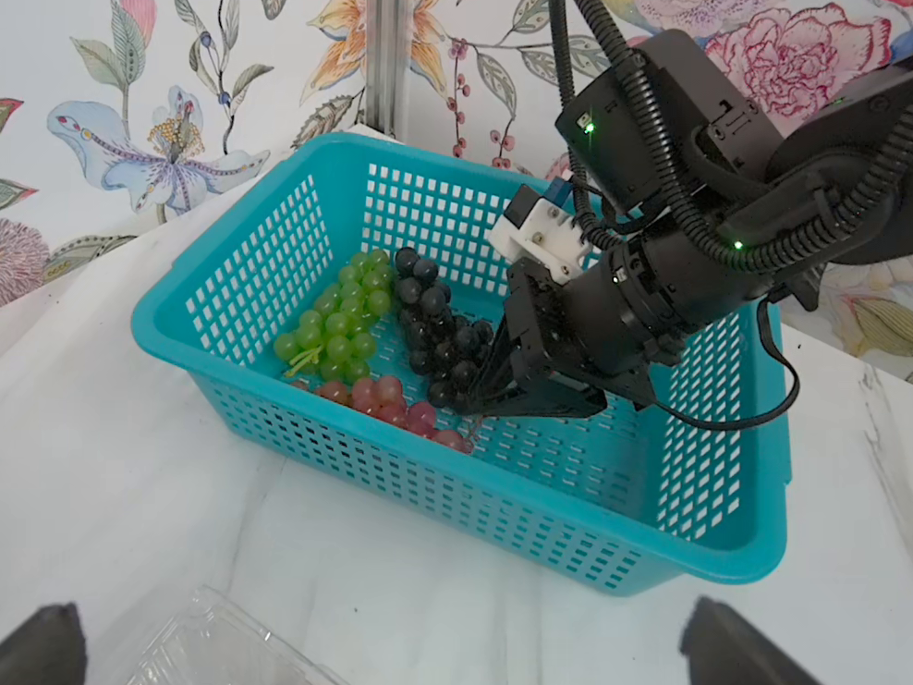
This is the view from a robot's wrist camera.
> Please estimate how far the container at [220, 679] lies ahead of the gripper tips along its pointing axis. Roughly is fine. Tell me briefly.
Roughly 14cm ahead of the tips.
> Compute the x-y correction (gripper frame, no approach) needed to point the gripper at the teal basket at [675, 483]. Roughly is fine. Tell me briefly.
Go 17cm right and 17cm down.
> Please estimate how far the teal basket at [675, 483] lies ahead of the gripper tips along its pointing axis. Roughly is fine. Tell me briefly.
Roughly 22cm ahead of the tips.
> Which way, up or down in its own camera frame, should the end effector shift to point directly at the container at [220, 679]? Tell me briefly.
Down, in its own frame.
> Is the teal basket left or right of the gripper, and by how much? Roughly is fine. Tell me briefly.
That's 17cm right.
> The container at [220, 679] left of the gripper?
yes
